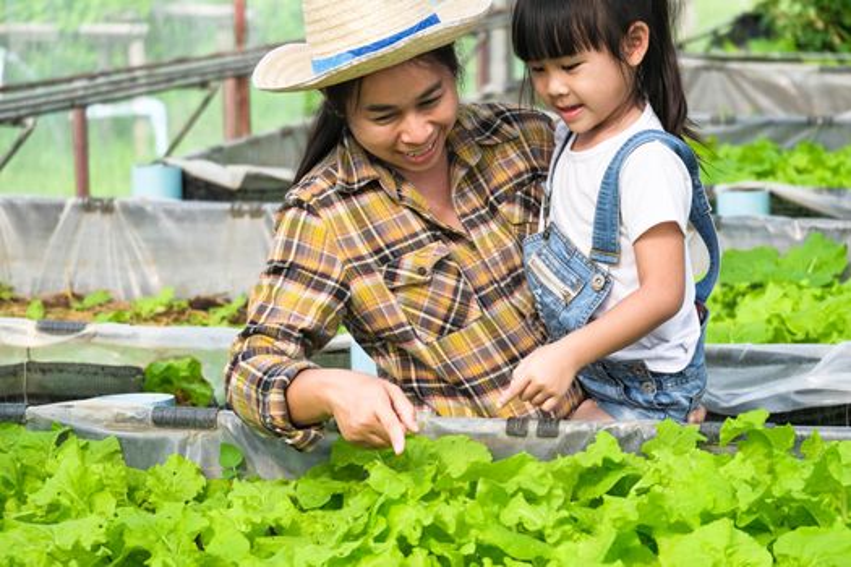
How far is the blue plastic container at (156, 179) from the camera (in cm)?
1055.6
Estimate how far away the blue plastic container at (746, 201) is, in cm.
953.2
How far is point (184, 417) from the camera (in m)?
4.745
